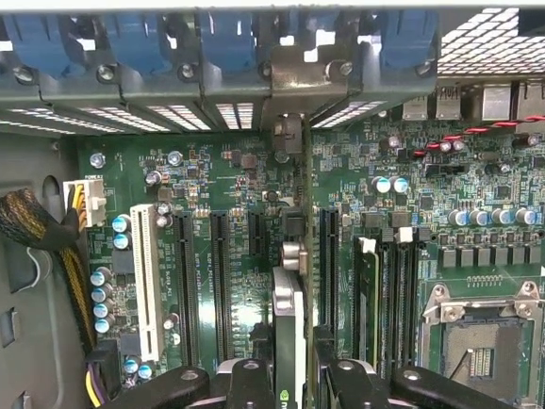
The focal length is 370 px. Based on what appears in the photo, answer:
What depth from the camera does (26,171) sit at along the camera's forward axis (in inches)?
6.51

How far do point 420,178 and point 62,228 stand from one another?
0.601 feet

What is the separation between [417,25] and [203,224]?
15.4 cm

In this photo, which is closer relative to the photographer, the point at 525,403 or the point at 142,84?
the point at 142,84

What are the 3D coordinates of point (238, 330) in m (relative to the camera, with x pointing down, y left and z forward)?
(0.074, 0.020, 0.215)

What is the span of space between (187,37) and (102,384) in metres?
0.175

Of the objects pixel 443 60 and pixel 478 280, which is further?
pixel 478 280

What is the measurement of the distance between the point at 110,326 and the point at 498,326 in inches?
9.06

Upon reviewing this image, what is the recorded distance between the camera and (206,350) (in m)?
0.215

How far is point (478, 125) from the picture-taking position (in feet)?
0.655

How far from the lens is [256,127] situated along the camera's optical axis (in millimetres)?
191

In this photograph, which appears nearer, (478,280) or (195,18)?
(195,18)

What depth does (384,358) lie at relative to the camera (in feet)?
0.728

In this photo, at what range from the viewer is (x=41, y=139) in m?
0.177

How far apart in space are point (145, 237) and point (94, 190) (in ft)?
0.115

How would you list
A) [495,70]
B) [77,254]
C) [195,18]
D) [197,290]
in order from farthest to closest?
[197,290] > [77,254] > [495,70] > [195,18]

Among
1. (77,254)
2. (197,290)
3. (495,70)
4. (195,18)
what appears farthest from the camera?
(197,290)

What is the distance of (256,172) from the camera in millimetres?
208

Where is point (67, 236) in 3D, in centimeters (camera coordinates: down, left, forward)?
(1.3, 8.5, 15.3)

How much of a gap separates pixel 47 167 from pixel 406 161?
189 millimetres

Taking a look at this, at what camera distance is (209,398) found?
0.093 meters

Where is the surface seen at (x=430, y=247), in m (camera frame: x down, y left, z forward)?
(0.025, -0.093, 0.218)

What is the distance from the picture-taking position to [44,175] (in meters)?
0.180
